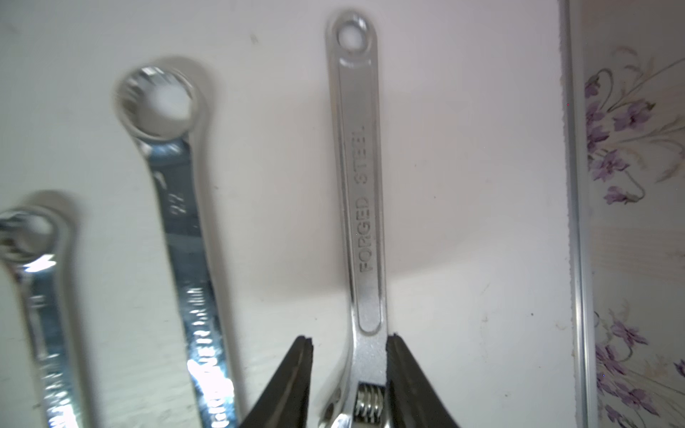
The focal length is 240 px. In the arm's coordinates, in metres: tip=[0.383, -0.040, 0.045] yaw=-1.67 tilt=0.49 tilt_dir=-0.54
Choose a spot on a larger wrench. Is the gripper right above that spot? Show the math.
Larger wrench: pixel (358, 400)
Spot straight below the gripper: (327, 306)
Offset right in the image ≈ 0.017 m
Offset up in the image ≈ -0.049 m
Image right, in the arm's axes = (cos(yaw), sin(yaw)) = (cos(-1.67), sin(-1.67)) = (-0.099, -0.995)
Image up, in the arm's axes = (-sin(yaw), cos(yaw)) = (0.995, -0.099)
Move = offset right · image right + offset up · image up = 0.017 · (-0.099, -0.995) + (-0.049) · (0.995, -0.099) = (-0.050, -0.012) m
Goal = tip + move = (0.383, -0.040) + (-0.050, -0.012) = (0.333, -0.052) m
Length of the move = √((-0.050)² + (-0.012)²) = 0.051 m
Lined up (within 0.02 m)? 0.051 ≥ 0.02, so no
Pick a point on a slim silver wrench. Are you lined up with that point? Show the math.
Slim silver wrench: pixel (165, 146)
Spot straight below the gripper: (327, 306)
Offset right in the image ≈ -0.075 m
Offset up in the image ≈ 0.077 m
Image right, in the arm's axes = (cos(yaw), sin(yaw)) = (cos(-1.67), sin(-1.67)) = (-0.099, -0.995)
Image up, in the arm's axes = (-sin(yaw), cos(yaw)) = (0.995, -0.099)
Move = offset right · image right + offset up · image up = -0.075 · (-0.099, -0.995) + 0.077 · (0.995, -0.099) = (0.084, 0.067) m
Goal = tip + move = (0.383, -0.040) + (0.084, 0.067) = (0.467, 0.027) m
Length of the move = √(0.084² + 0.067²) = 0.107 m
Lined up (within 0.02 m)? 0.107 ≥ 0.02, so no
